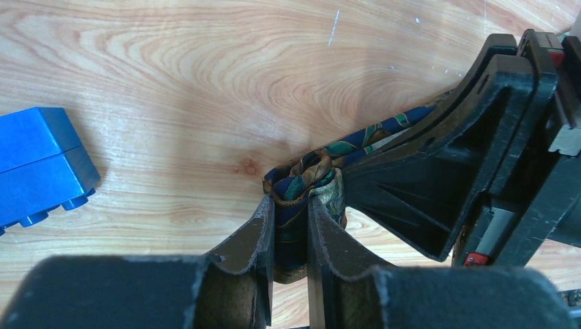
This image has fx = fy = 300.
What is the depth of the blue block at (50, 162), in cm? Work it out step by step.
True size ~ 4.3 cm
Edge pixels: (50, 107), (50, 210)
Apparent size = 210 - 107 = 103 px
Distance from the camera = focal length * true size / apparent size = 300 * 4.3 / 103 = 12.5 cm
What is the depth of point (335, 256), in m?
0.077
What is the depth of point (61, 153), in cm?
11.8
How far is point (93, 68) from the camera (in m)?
0.144
